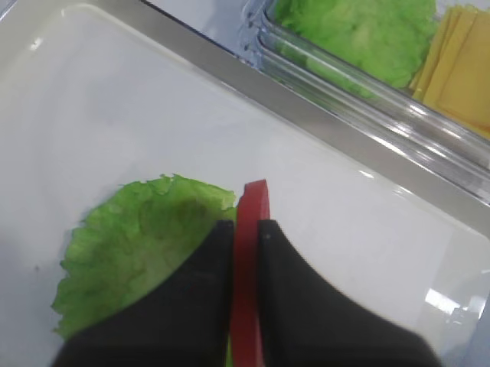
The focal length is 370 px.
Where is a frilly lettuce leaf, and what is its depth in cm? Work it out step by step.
Position in the image: (145, 245)
Edge pixels: (52, 307), (203, 182)
Size in the image = sqrt((203 - 52)^2 + (307 - 182)^2) = 196 px
Physical size ≈ 10.1 cm
Distance = focal length * physical size / size in the image = 370 * 10.1 / 196 = 19.1 cm
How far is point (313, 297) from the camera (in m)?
0.07
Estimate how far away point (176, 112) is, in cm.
24.7
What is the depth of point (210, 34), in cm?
25.7
